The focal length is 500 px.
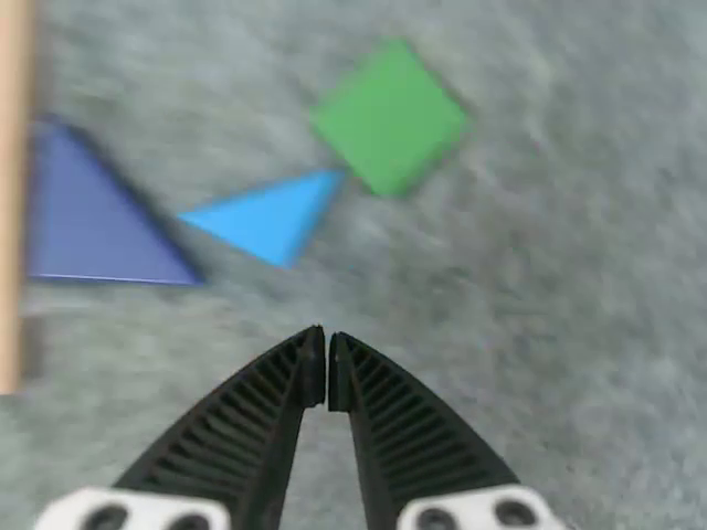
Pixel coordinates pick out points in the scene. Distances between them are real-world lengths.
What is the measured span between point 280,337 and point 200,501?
8.4 centimetres

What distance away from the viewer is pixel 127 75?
0.490 ft

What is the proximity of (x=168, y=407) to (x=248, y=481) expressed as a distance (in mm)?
88

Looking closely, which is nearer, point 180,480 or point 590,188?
point 180,480

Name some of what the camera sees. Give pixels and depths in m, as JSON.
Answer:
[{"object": "green square", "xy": [389, 116], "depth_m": 0.149}, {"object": "blue triangle", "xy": [271, 215], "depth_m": 0.149}, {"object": "purple triangle", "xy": [83, 221], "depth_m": 0.144}]

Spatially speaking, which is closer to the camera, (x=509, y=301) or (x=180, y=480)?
(x=180, y=480)

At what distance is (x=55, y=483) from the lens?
155mm

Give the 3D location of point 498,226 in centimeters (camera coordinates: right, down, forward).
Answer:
(4.3, -1.2, 16.0)

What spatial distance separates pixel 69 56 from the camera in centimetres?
14.8

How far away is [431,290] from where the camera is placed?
0.159 meters

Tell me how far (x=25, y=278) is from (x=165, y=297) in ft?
0.135

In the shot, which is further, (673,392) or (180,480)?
(673,392)

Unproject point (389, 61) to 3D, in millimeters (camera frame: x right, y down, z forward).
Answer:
(7, -61, 148)

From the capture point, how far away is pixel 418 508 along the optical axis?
7.5 cm

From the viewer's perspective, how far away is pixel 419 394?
0.338 feet

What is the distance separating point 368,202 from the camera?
0.156m

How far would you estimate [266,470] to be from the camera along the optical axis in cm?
8.7

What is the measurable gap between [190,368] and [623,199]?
0.486 feet
